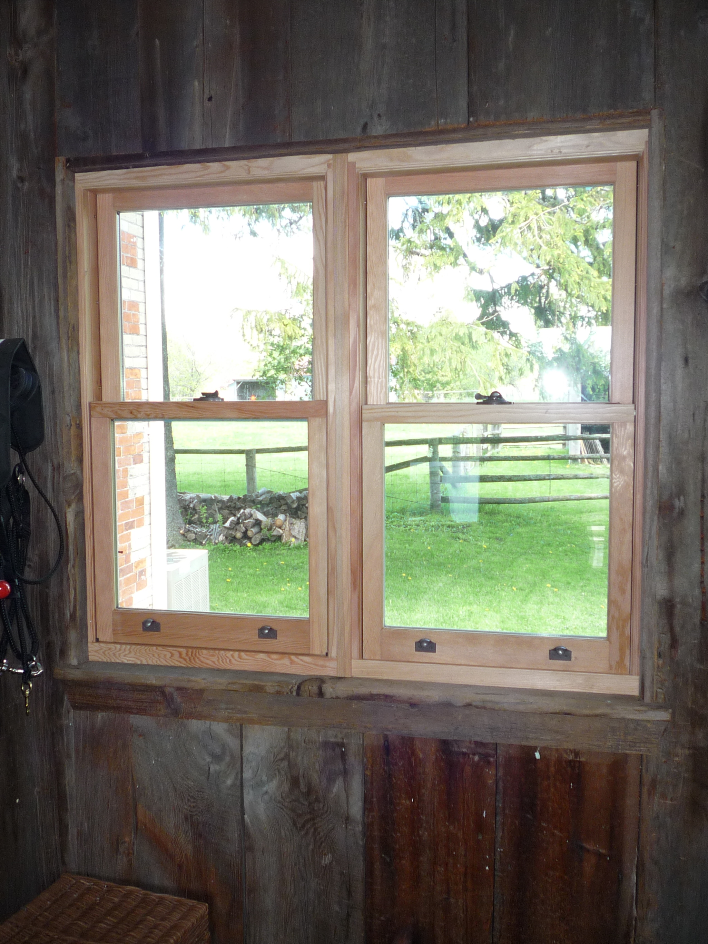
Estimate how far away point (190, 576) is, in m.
2.40
